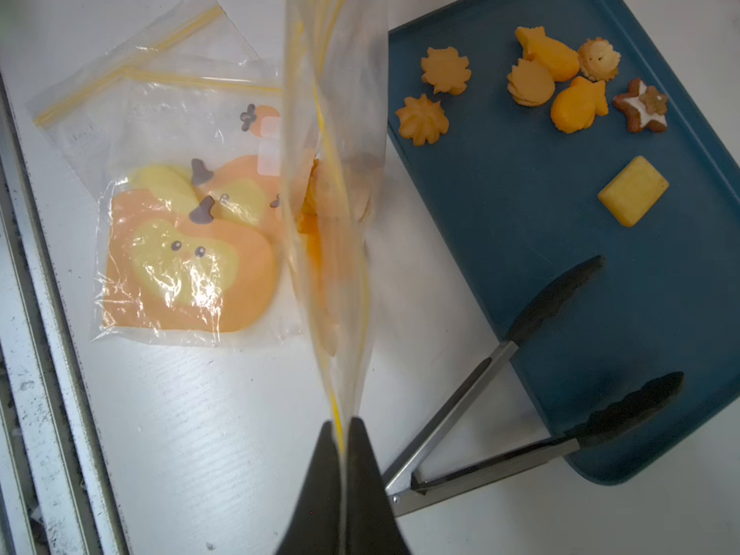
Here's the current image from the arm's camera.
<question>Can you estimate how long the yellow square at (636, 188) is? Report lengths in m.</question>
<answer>about 0.055m</answer>
